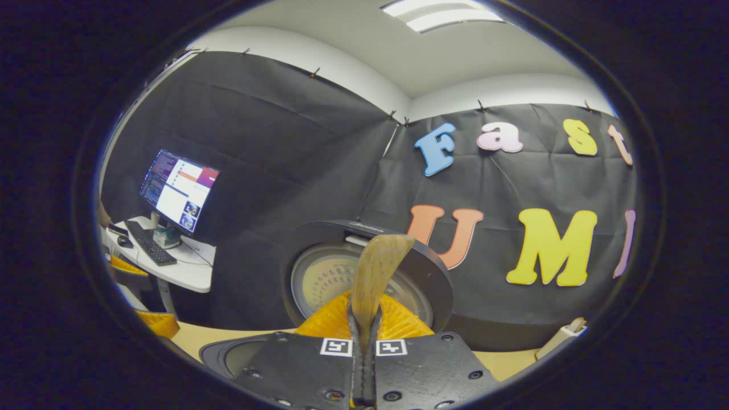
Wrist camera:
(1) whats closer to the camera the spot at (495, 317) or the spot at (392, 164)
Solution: spot at (495, 317)
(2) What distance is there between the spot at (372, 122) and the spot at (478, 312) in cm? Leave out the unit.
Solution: 135.2
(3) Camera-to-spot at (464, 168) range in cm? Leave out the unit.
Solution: 78.3
